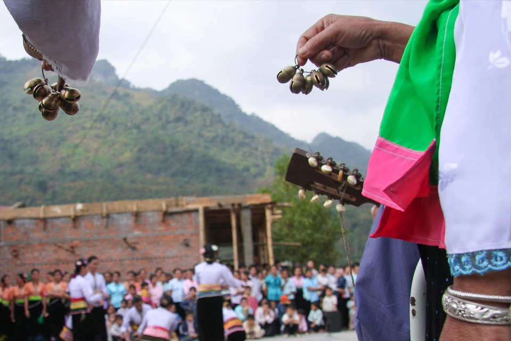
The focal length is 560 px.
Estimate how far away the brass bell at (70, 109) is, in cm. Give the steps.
Endpoints: (59, 105), (79, 105)
Physical size ≈ 6.2 cm
Size in pixels = 79 − 59 = 20 px
Distance from the camera = focal length × physical size / size in pixels = 560 × 6.2 / 20 = 173.6 cm
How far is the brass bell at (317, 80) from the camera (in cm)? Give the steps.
Endpoints: (318, 70), (318, 88)
Physical size ≈ 5.5 cm
Size in pixels = 88 − 70 = 18 px
Distance from the camera = focal length × physical size / size in pixels = 560 × 5.5 / 18 = 171.1 cm
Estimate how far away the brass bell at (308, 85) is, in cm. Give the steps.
Endpoints: (310, 73), (305, 95)
Physical size ≈ 6.9 cm
Size in pixels = √((310 − 305)² + (95 − 73)²) = 23 px
Distance from the camera = focal length × physical size / size in pixels = 560 × 6.9 / 23 = 168.0 cm
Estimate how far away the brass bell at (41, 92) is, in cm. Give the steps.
Endpoints: (33, 97), (49, 86)
Physical size ≈ 6.1 cm
Size in pixels = √((49 − 33)² + (97 − 86)²) = 19 px
Distance from the camera = focal length × physical size / size in pixels = 560 × 6.1 / 19 = 179.8 cm
